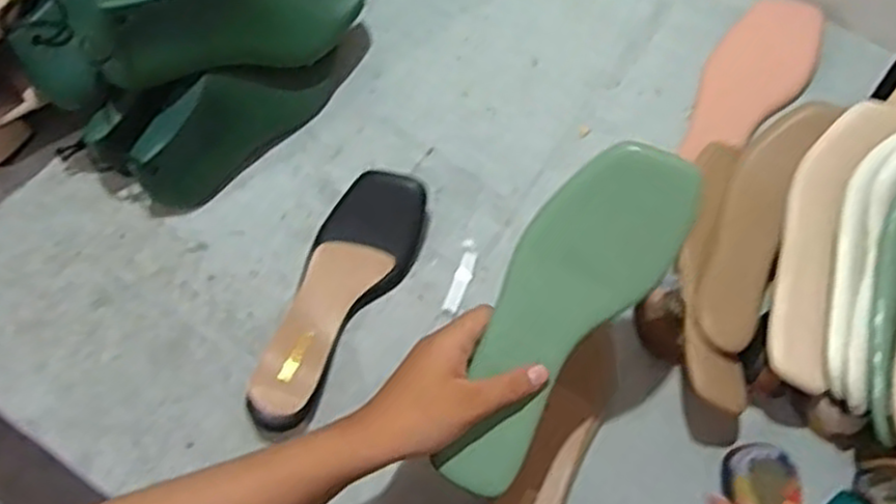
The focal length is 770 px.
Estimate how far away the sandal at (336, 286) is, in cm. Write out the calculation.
Edge pixels: (414, 177), (253, 421)
True size ≈ 24.4 cm
Apparent size = √((414 - 253)² + (421 - 177)²) = 292 px
Depth = focal length × true size / apparent size = 770 × 24.4 / 292 = 64.3 cm
